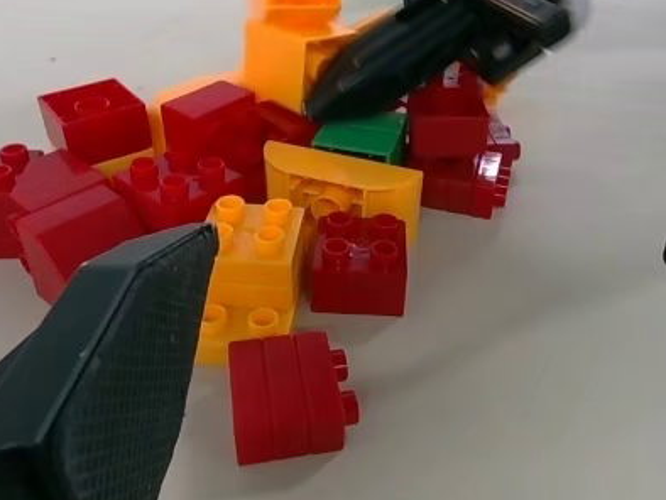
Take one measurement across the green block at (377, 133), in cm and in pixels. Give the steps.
Real span ≈ 2.8 cm
Endpoints: (330, 123), (404, 139)
Span in the image = √((404 − 330)² + (139 − 123)²) = 76 px
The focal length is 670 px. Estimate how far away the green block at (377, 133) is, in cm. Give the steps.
Distance from the camera = focal length × real span ÷ span in the image = 670 × 2.8 ÷ 76 = 24.7 cm
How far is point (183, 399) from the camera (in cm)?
8.9
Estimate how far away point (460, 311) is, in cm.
20.5
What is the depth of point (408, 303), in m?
0.206
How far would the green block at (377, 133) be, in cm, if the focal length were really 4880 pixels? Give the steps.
Distance from the camera = focal length × real span ÷ span in the image = 4880 × 2.8 ÷ 76 = 179.8 cm
